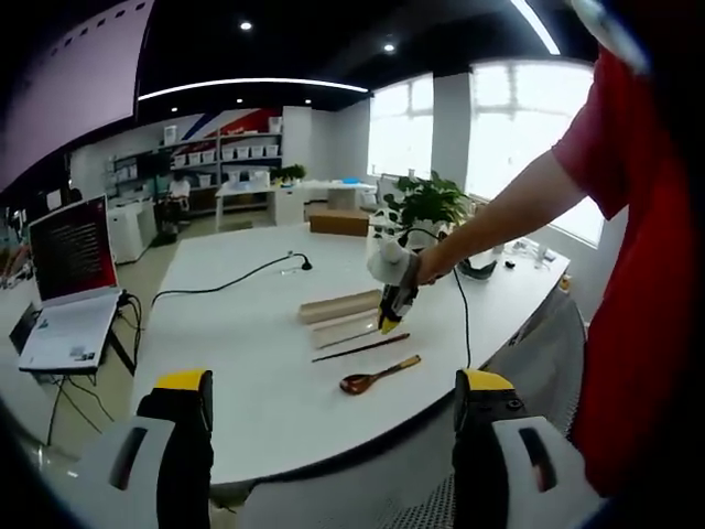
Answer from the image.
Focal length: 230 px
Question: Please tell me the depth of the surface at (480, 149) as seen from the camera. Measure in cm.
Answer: 235.1 centimetres.

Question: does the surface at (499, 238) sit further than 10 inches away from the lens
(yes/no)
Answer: Yes.

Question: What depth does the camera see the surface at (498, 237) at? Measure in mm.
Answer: 300 millimetres.

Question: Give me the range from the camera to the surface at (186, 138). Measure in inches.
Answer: 176.8 inches.

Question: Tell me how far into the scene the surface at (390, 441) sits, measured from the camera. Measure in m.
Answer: 0.294 metres.

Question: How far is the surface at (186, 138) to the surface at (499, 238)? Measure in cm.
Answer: 701.5 centimetres.

